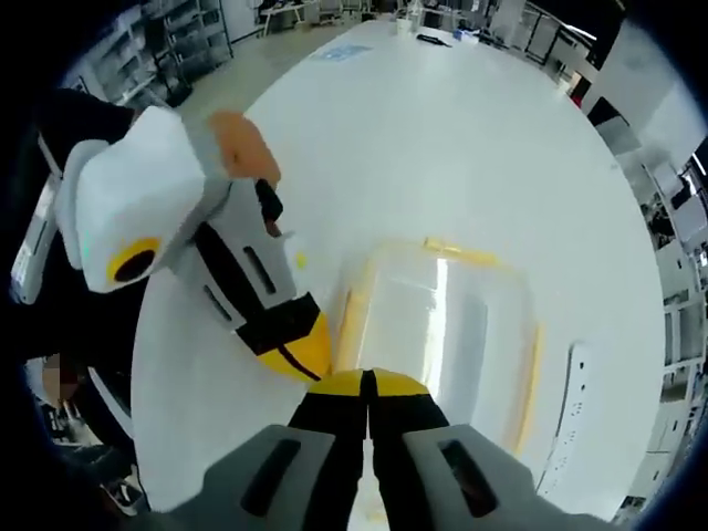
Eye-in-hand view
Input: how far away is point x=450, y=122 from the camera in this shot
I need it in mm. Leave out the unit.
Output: 333
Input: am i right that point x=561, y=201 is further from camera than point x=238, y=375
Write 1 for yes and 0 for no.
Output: 1
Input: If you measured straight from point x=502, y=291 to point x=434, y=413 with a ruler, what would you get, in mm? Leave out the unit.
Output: 208
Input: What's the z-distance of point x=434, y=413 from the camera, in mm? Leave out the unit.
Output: 67
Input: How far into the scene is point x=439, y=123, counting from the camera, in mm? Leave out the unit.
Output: 329
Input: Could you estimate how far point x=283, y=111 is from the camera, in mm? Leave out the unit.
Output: 329
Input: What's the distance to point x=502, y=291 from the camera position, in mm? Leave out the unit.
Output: 229
